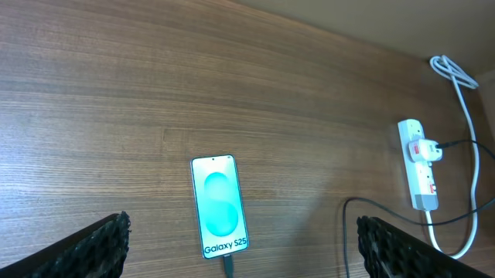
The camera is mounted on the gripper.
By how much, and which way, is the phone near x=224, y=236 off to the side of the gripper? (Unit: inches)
left: 1.3
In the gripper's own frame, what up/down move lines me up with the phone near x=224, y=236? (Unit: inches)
down: 8.5
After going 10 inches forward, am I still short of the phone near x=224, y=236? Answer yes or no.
No.
